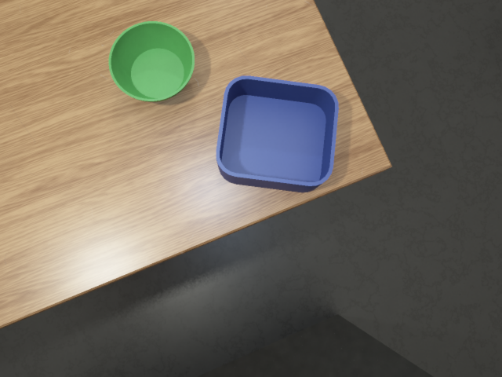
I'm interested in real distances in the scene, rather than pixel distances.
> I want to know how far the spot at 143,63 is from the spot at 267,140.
17 cm
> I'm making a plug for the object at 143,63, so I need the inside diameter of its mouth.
9 cm
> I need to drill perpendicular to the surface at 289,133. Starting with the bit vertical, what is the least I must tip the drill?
0 deg
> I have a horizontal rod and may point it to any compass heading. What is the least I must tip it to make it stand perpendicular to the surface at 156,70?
90 deg
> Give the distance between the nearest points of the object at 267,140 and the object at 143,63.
4 cm
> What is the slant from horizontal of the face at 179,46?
64 deg
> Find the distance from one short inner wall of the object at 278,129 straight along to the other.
11 cm
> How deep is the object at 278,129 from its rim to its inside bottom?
4 cm
